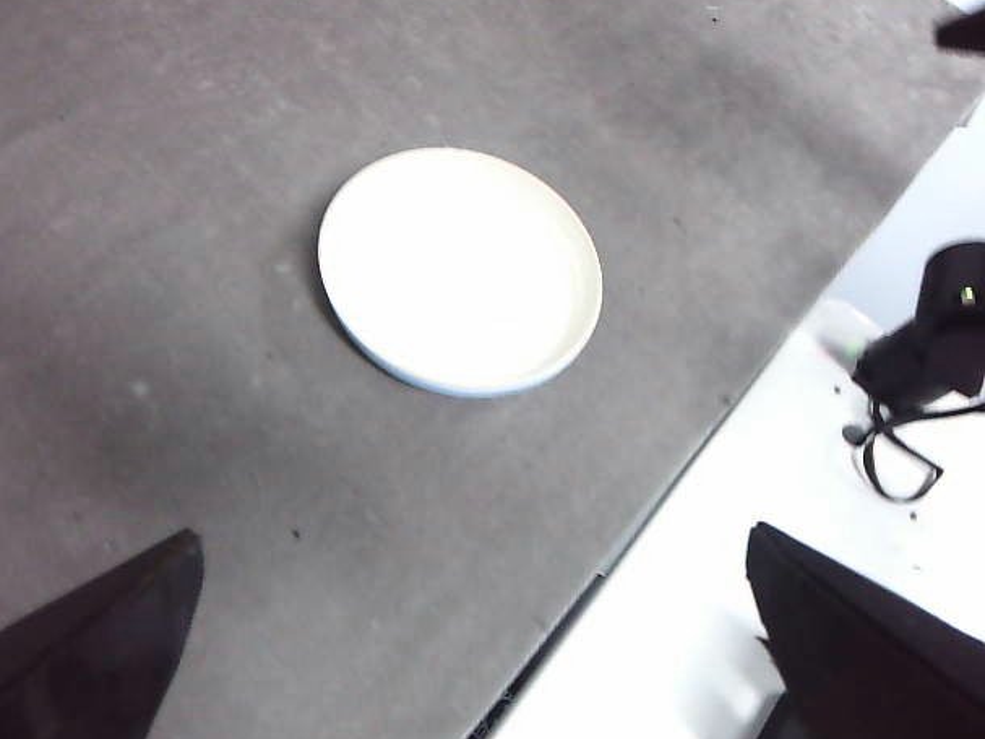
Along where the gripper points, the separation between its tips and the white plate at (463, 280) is 17 inches.
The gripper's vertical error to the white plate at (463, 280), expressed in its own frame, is 2 inches down.
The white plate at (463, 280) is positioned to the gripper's left.
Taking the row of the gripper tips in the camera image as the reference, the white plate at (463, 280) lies above it.
